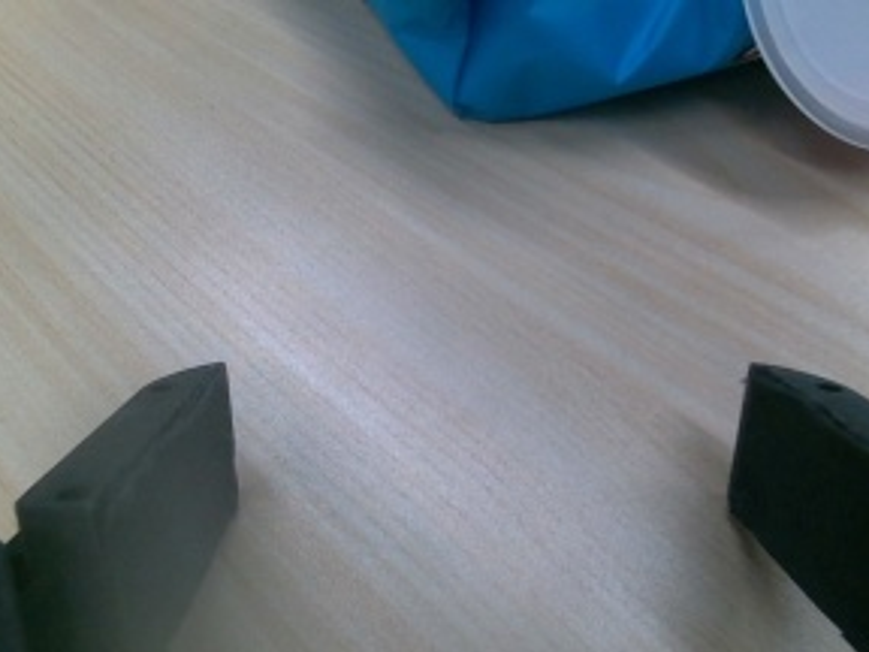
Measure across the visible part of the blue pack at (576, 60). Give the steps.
True span ≈ 6.2 cm
Opposite edges: (414, 60), (731, 60)
Span in the image = 731 − 414 = 317 px
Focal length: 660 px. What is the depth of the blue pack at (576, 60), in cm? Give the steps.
Depth = focal length × true span / span in the image = 660 × 6.2 / 317 = 12.9 cm
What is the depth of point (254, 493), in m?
0.10
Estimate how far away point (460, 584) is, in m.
0.10
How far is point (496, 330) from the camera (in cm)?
11.8
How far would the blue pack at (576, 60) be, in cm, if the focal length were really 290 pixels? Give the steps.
Depth = focal length × true span / span in the image = 290 × 6.2 / 317 = 5.7 cm
